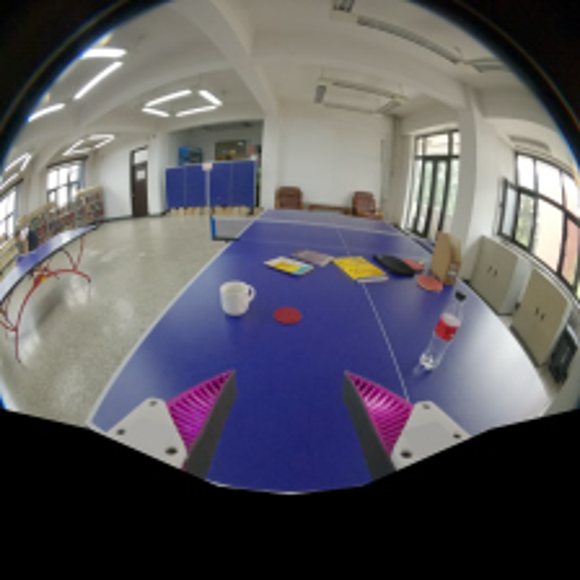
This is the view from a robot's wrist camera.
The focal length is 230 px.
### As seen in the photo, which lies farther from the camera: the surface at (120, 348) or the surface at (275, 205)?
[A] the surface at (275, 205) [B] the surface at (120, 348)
[A] the surface at (275, 205)

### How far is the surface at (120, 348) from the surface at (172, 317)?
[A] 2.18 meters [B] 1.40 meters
[B] 1.40 meters

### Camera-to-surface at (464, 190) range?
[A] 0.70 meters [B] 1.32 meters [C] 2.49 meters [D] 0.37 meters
[C] 2.49 meters

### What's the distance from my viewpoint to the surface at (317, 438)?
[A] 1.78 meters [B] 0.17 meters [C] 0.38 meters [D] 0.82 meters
[C] 0.38 meters

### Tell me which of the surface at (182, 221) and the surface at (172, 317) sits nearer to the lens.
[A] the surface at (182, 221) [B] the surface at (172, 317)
[B] the surface at (172, 317)

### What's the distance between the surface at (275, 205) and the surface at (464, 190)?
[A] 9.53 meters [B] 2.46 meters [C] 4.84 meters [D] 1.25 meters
[C] 4.84 meters

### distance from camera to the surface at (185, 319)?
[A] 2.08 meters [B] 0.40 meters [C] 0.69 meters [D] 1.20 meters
[C] 0.69 meters

